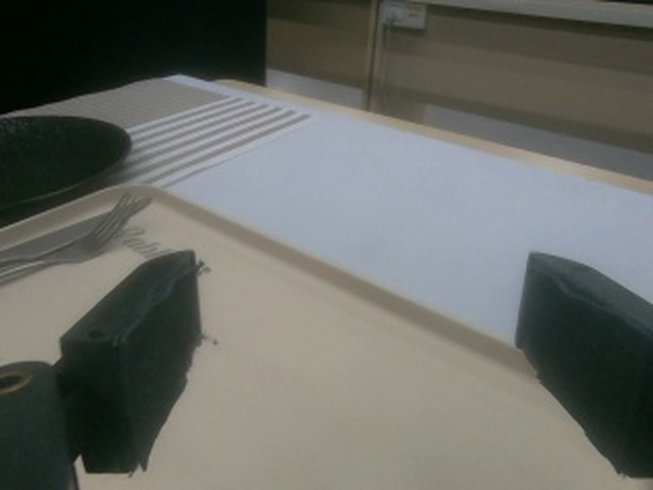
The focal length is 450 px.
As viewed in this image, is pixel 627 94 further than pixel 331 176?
Yes

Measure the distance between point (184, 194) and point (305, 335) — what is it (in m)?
0.19

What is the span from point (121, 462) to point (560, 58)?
1.61 metres

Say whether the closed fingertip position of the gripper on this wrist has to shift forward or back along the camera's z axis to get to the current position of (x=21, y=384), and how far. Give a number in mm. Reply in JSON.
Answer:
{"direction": "back", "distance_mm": 54}

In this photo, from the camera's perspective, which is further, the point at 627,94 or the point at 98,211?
the point at 627,94

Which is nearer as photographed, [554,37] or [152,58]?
[152,58]

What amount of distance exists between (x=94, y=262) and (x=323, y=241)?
154 millimetres

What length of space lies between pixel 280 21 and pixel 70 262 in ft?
5.69

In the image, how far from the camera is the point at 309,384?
0.22 meters

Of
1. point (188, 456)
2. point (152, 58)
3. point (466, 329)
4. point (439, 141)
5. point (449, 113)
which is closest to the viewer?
point (188, 456)

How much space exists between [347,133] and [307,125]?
0.170 ft

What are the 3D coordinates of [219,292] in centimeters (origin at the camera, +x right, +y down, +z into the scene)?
(-6.5, 2.9, 26.7)

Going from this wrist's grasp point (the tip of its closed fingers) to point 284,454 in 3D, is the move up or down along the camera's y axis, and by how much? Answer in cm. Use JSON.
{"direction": "down", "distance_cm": 8.2}

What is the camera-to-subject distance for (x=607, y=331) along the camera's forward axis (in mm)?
76

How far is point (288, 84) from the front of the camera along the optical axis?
1.88m

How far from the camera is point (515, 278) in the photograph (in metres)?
0.30

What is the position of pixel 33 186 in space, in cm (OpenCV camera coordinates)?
(-24.6, -4.9, 36.5)

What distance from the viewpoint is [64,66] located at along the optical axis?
0.79m

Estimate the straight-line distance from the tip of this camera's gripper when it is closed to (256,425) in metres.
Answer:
0.12

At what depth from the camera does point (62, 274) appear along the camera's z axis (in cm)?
27.4

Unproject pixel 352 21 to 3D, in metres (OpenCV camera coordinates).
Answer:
(0.093, -0.818, 1.618)

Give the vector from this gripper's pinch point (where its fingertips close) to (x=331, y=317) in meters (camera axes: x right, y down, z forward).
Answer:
(-0.004, 0.035, 0.143)

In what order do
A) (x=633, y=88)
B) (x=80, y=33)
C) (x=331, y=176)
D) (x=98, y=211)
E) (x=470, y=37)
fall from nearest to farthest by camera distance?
(x=98, y=211) < (x=331, y=176) < (x=80, y=33) < (x=633, y=88) < (x=470, y=37)

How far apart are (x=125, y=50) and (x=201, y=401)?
89.1 cm

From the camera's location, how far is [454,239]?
33.4cm

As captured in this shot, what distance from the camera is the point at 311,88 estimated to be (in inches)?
72.39

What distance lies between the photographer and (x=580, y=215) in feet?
1.23
